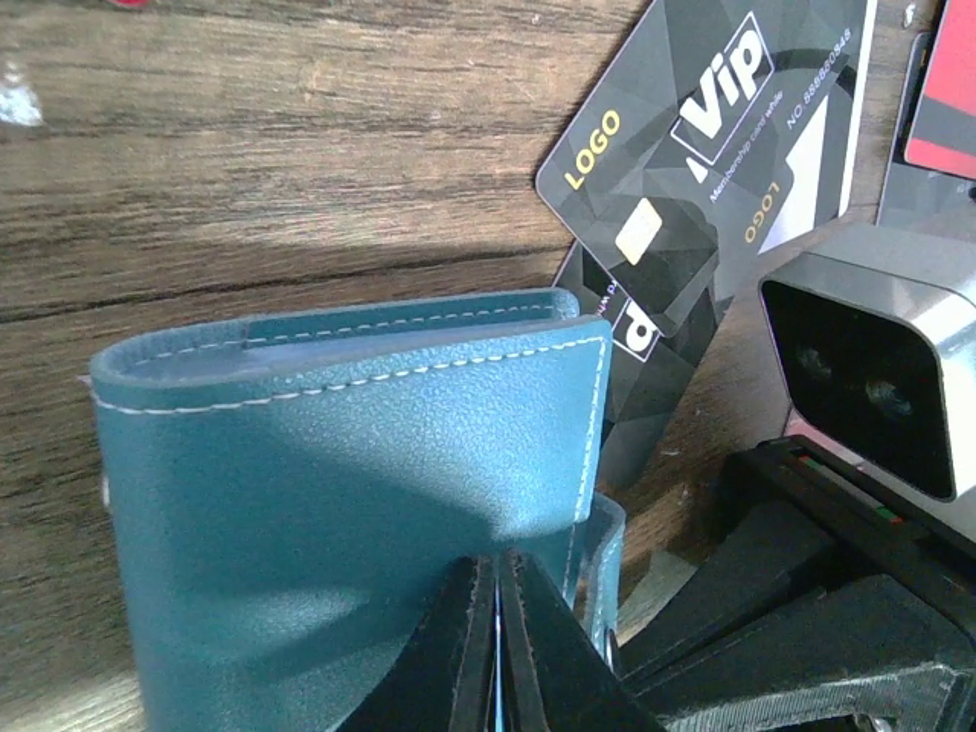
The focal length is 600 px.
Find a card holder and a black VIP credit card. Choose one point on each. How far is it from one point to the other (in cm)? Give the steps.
Card holder: pixel (334, 505), depth ≈ 7.7 cm
Black VIP credit card: pixel (708, 138), depth ≈ 12.1 cm
Difference across the image ≈ 9.1 cm
Depth difference = 12.1 − 7.7 = 4.4 cm
Straight-line distance = √(difference across the image² + depth difference²) = √(9.1² + 4.4²) = 10.1 cm
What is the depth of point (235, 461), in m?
0.068
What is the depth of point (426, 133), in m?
0.086
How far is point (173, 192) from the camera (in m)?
0.070
